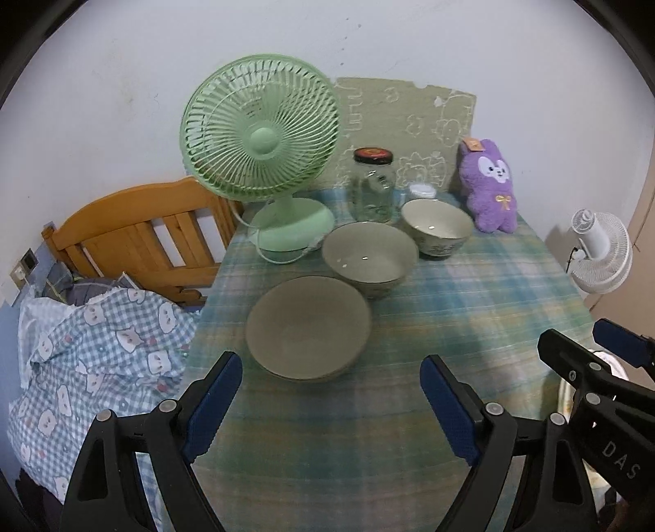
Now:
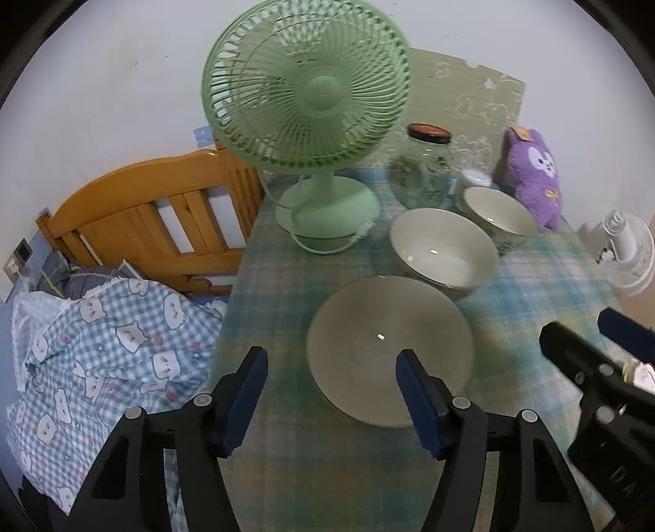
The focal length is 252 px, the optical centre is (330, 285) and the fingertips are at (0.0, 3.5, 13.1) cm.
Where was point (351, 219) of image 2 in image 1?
[306, 235]
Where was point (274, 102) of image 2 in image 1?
[231, 148]
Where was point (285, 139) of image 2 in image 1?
[240, 176]
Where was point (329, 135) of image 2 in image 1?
[272, 171]
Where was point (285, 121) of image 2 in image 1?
[239, 162]
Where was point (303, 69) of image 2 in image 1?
[250, 121]
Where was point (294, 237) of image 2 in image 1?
[259, 251]
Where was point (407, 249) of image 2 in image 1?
[341, 258]
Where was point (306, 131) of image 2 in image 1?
[254, 169]
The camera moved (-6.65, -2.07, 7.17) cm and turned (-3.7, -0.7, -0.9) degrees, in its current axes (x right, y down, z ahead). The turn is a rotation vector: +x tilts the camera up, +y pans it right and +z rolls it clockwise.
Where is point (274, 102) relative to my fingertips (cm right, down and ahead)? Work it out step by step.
In image 1: (231, 148)
Lens distortion: too large to triangulate
Depth ≈ 17.5 cm
Right of the camera ≈ -4.9 cm
Down from the camera ≈ -16.1 cm
From the fingertips = (right, down, depth) − fingertips = (-4.9, -16.1, 17.5) − (0.0, 3.5, 13.1) = (-4.9, -19.6, 4.4) cm
Between the fingers? no
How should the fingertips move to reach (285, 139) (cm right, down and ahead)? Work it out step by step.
In image 1: (240, 176)
Lens distortion: too large to triangulate
Depth ≈ 20.8 cm
Right of the camera ≈ -4.3 cm
Down from the camera ≈ -13.9 cm
From the fingertips = (right, down, depth) − fingertips = (-4.3, -13.9, 20.8) − (0.0, 3.5, 13.1) = (-4.3, -17.4, 7.7) cm
Between the fingers? no
